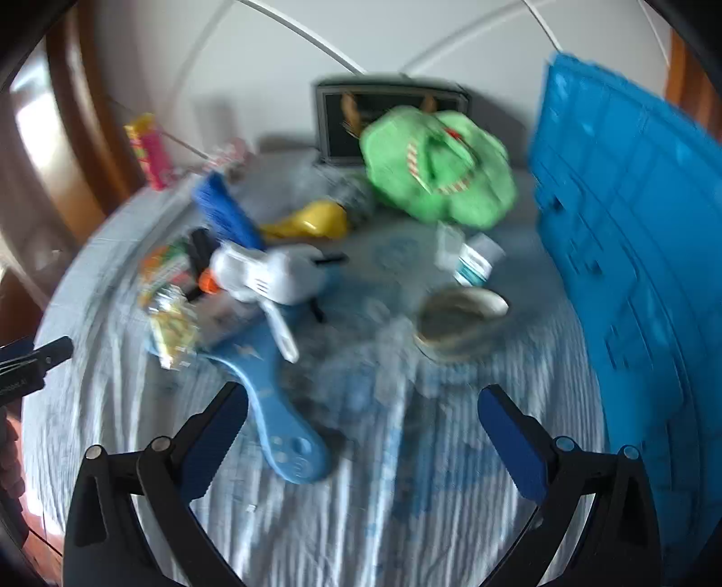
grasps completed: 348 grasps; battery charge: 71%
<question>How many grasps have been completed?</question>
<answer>348 grasps have been completed.</answer>
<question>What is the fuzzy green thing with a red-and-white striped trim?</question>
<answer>A green plush hat</answer>
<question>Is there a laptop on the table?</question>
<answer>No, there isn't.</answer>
<question>What's the straight distance from the spot near column 455, row 323 over to the spot near column 275, row 406? (in inches) No need to be exact.</question>
<answer>8 inches.</answer>
<question>Based on this photo, what's the distance between the spot at pixel column 297, row 120 and the spot at pixel column 429, row 451? (in inches) No need to be exact.</question>
<answer>26 inches.</answer>
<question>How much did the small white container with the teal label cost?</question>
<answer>I can't tell from the photo what that container cost.</answer>
